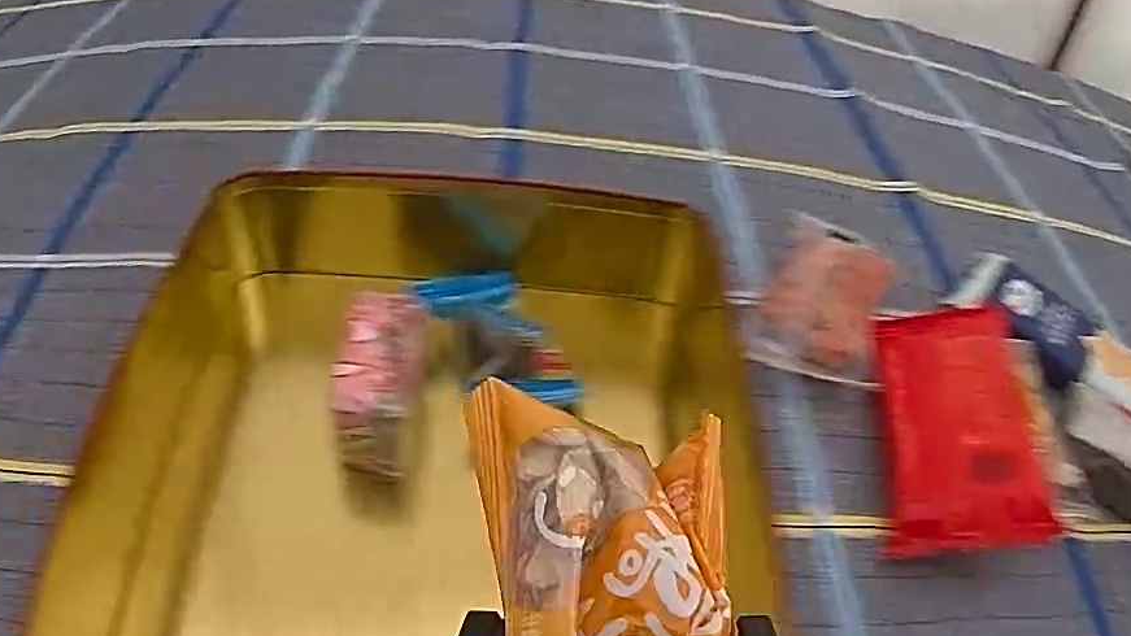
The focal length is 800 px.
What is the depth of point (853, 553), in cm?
25.5
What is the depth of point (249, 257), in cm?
27.4
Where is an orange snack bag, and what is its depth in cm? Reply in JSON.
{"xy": [614, 604], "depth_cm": 10.7}
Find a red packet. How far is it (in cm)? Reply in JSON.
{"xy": [961, 445], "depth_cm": 26.4}
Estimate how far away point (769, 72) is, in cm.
48.2
